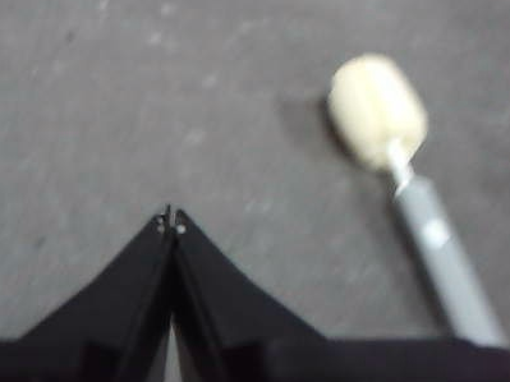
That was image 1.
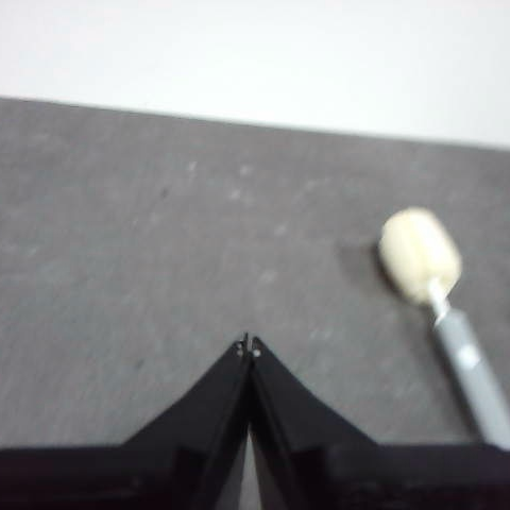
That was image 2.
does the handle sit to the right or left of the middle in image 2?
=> right
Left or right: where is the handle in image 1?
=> right
